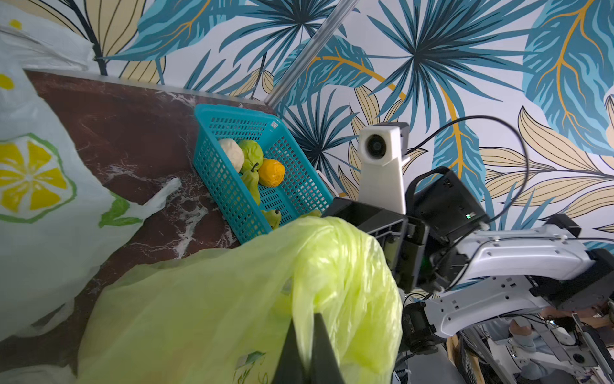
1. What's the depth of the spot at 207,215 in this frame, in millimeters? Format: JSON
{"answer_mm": 386}
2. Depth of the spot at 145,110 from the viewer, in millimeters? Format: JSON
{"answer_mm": 407}
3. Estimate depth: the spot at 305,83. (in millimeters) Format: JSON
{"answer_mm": 812}
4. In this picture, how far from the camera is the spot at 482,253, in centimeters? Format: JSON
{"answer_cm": 30}
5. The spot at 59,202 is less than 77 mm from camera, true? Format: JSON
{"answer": false}
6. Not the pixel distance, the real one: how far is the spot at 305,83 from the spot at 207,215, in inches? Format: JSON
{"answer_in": 24}
